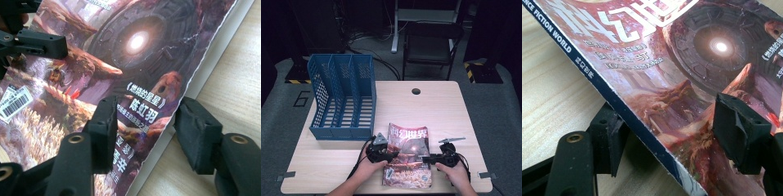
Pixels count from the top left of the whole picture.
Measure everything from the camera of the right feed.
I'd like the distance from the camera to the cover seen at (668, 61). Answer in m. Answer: Approx. 0.117 metres.
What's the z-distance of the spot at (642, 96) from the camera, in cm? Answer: Approx. 8.7 centimetres.
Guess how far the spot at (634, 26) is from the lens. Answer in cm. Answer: Approx. 12.3 centimetres.
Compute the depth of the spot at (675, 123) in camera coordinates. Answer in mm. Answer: Approx. 89 millimetres.
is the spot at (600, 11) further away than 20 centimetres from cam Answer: Nope.
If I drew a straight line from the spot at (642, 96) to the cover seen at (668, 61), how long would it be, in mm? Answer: Approx. 40 millimetres.
